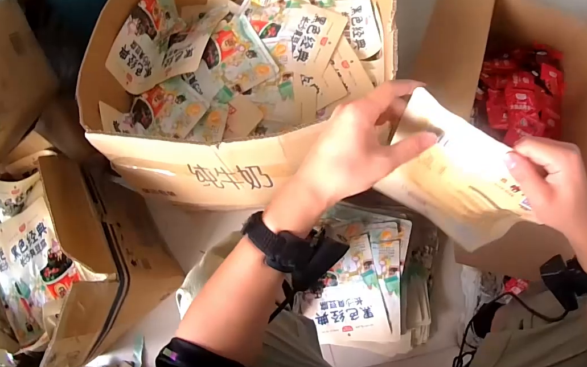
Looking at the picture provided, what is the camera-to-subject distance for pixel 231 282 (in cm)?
30.1

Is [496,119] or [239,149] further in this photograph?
[496,119]

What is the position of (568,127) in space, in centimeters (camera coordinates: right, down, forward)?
(64.1, -11.5, 63.2)

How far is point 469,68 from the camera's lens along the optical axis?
24.12 inches

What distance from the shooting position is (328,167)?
0.298m

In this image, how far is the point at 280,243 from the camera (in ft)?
0.980

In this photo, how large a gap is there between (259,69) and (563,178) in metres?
0.643

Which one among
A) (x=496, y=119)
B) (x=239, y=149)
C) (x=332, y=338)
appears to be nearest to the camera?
(x=239, y=149)

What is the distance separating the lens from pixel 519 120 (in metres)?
0.662

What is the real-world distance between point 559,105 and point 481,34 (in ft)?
1.062

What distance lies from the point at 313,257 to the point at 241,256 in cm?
7.2

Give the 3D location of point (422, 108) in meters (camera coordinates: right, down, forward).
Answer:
(0.121, -0.071, 0.309)

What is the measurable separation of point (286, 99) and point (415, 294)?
0.537 metres

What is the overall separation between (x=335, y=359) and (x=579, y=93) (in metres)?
0.877

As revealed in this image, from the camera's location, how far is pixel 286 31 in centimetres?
76.3

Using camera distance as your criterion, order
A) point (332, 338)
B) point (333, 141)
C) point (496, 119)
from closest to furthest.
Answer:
point (333, 141) < point (496, 119) < point (332, 338)

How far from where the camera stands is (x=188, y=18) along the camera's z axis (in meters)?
0.874

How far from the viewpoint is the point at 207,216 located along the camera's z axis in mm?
964

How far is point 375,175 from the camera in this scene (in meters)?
0.295

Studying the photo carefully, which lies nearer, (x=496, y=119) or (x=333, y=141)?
(x=333, y=141)

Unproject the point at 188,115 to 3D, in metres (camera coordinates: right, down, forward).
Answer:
(-0.226, -0.132, 0.709)

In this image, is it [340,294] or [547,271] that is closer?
[547,271]

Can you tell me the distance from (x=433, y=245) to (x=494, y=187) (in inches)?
20.58
